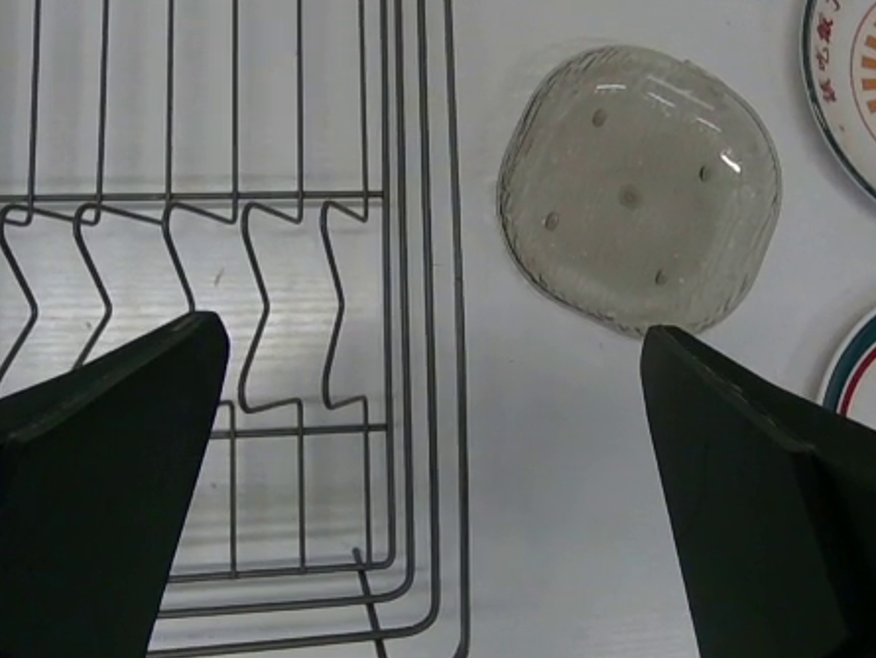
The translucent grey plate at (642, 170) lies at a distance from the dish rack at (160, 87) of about 25.0 centimetres.
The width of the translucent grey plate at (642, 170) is 15.0 centimetres.
